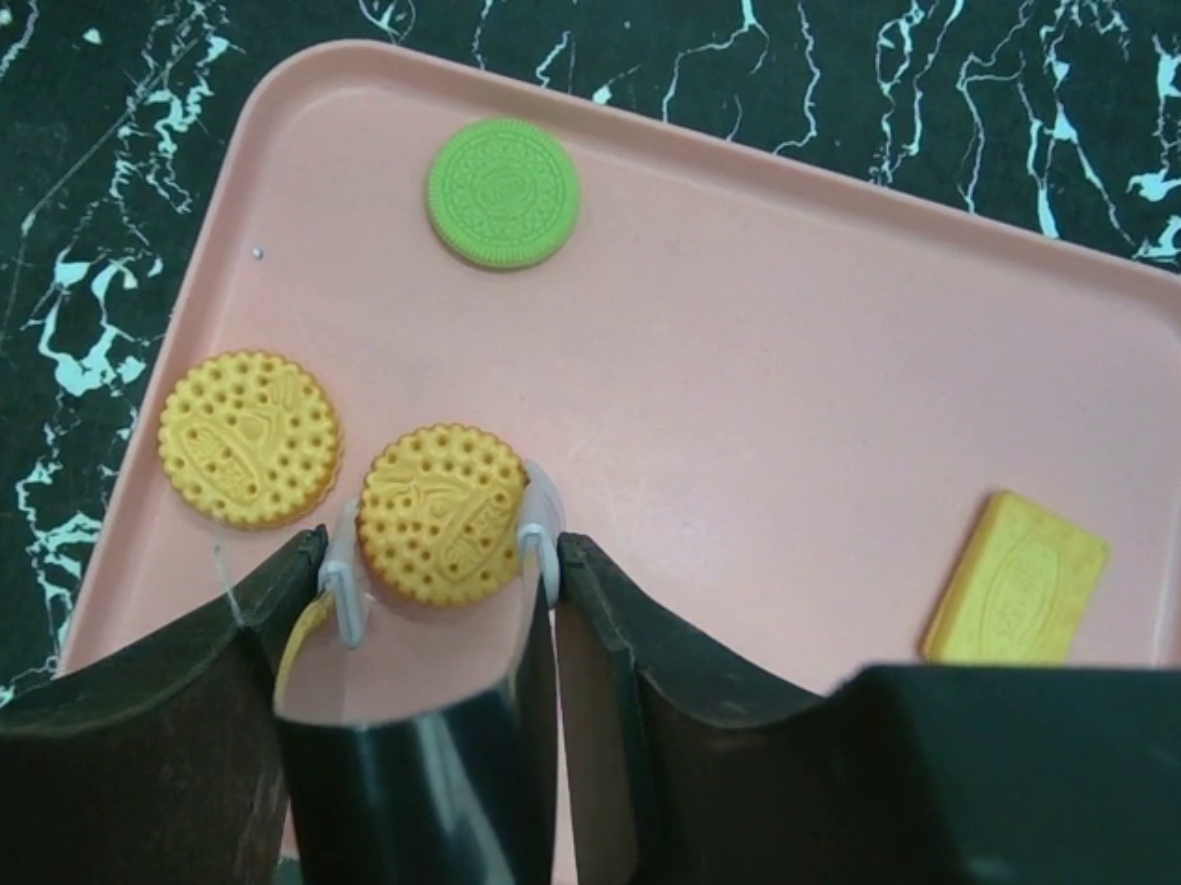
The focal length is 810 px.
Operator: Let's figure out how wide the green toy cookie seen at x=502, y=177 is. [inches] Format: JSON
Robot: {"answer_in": 1.7}
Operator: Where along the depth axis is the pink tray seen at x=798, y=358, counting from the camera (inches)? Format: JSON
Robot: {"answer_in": 9.4}
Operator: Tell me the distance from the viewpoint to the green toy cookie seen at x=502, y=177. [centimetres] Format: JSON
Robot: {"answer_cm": 23.3}
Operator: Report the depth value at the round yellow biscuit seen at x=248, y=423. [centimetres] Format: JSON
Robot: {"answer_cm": 21.6}
